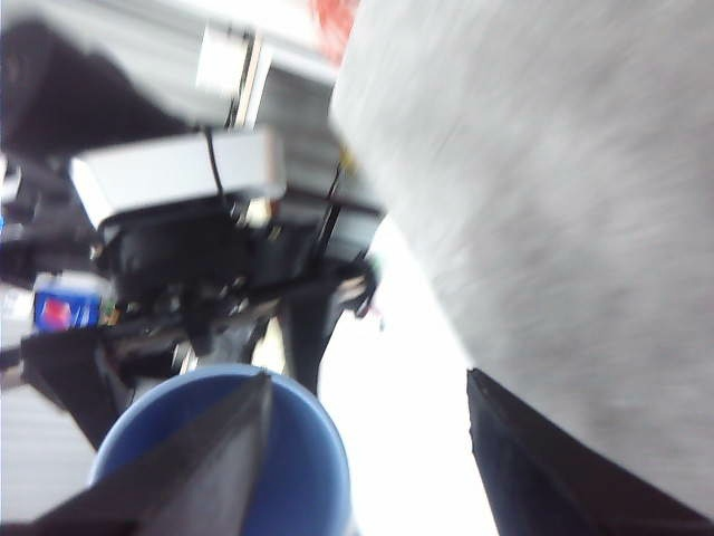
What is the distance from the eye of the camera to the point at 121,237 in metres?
0.25

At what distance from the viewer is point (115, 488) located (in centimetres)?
7.4

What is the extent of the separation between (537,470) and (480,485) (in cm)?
24.6

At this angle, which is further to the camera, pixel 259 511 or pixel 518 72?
pixel 518 72

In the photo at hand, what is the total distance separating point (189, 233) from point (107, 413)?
0.309ft

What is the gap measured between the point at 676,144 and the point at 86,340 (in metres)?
0.29

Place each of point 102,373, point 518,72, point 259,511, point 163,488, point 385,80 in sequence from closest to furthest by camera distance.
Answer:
point 163,488, point 259,511, point 102,373, point 518,72, point 385,80

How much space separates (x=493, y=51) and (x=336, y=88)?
0.45 metres

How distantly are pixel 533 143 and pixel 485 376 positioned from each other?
0.23 meters

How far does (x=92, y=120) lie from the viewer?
0.733ft

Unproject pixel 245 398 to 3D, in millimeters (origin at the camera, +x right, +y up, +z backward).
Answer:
(-26, -28, -107)

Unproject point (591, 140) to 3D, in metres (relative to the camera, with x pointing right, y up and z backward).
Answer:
(0.121, 0.068, -0.272)

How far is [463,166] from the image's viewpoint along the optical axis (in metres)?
0.39

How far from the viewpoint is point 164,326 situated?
0.872 feet

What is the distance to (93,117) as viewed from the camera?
0.22m

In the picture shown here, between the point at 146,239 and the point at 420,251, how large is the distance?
23.6cm

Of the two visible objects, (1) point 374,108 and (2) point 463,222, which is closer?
(2) point 463,222

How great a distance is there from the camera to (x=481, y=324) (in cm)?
33.2

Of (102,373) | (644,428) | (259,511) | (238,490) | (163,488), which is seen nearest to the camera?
(163,488)

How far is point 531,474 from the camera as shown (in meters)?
0.09

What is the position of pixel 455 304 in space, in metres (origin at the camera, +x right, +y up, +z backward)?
(0.064, -0.027, -0.364)

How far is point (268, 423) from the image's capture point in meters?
0.12

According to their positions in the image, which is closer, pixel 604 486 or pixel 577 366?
pixel 604 486
